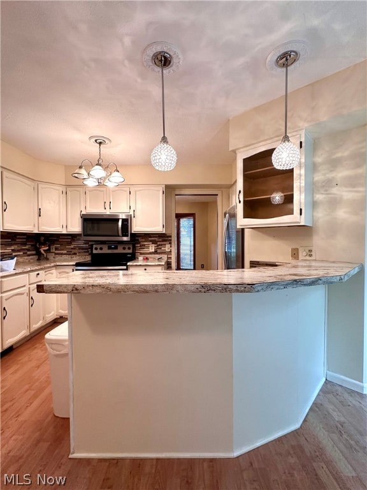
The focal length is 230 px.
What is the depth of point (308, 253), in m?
2.072
